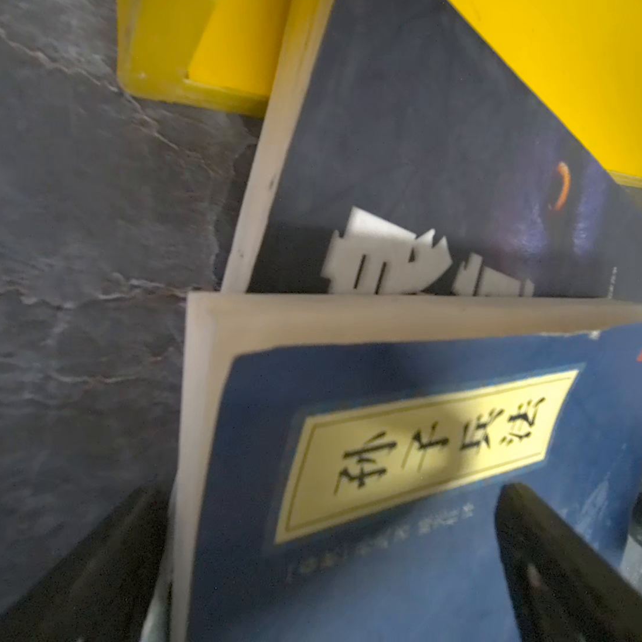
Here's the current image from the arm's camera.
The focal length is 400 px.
Q1. Suppose the black book moved straight down the image without any sideways drift. Would it end up in the right half of the frame?
[A] yes
[B] no
A1. A

Q2. If this photo were printed on thin paper and viewed from the back against a light, which side would the black book be on, left or right?
[A] right
[B] left
A2. B

